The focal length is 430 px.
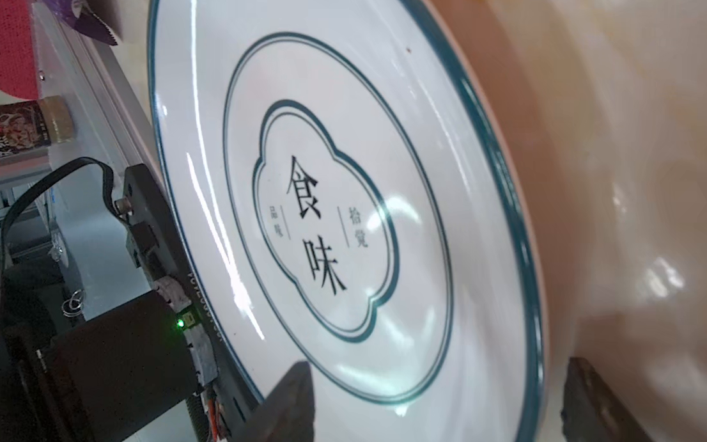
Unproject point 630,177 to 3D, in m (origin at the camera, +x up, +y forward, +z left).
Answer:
(0.007, 0.072, -0.052)

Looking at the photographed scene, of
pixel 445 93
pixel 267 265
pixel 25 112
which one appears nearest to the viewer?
pixel 445 93

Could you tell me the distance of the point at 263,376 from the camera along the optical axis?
0.678 ft

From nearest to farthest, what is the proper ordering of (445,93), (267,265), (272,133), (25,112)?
1. (445,93)
2. (272,133)
3. (267,265)
4. (25,112)

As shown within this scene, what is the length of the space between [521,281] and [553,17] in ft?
0.16

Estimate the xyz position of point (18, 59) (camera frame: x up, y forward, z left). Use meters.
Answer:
(0.146, 0.449, 0.307)

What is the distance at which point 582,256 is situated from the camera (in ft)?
0.28

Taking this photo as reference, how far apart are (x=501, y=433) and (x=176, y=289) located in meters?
0.21

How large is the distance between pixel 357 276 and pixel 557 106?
8.1 cm

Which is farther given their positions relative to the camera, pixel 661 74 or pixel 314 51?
pixel 314 51

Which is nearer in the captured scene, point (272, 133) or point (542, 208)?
point (542, 208)

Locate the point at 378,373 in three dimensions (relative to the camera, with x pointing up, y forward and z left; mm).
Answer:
(-44, 146, -10)

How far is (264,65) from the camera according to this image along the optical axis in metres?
0.14

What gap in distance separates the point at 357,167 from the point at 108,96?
0.25 metres

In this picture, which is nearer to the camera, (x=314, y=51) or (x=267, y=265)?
(x=314, y=51)

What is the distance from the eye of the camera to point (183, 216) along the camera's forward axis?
0.716 ft

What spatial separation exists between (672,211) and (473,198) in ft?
0.12

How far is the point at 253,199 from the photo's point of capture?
0.18 meters

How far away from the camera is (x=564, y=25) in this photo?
7.0 centimetres

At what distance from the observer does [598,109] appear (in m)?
0.07

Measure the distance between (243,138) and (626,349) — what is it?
0.14 metres

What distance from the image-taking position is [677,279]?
0.238 feet

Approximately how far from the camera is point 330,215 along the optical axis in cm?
13.9
